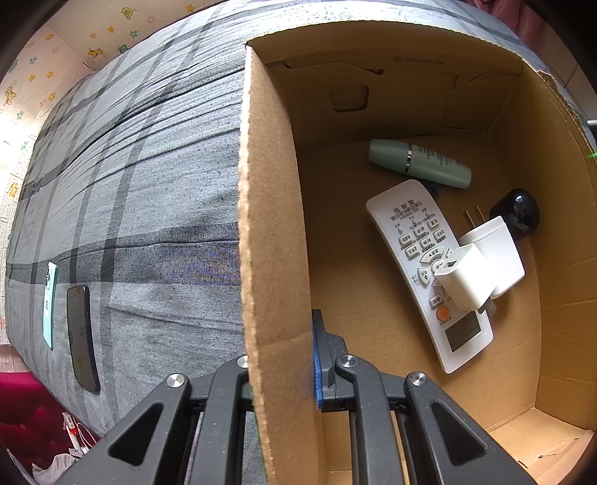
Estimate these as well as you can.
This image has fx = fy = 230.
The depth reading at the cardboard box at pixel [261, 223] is 0.066 meters.
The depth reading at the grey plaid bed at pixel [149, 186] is 0.226 meters.
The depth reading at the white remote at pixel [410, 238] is 0.133 meters.
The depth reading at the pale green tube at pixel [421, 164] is 0.144 meters.
